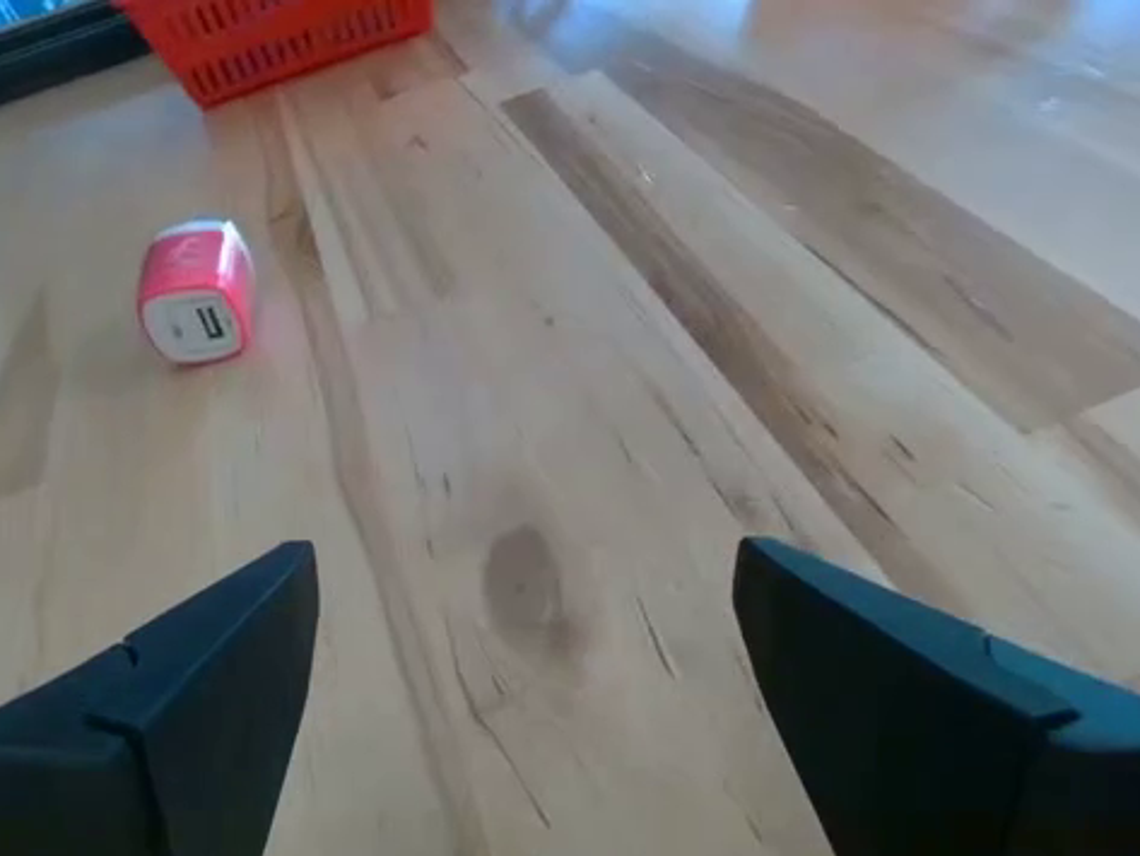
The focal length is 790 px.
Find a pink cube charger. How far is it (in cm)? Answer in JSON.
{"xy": [198, 273], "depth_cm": 22.6}
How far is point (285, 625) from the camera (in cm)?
9.0
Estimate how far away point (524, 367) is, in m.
0.211
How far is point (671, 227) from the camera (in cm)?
23.9
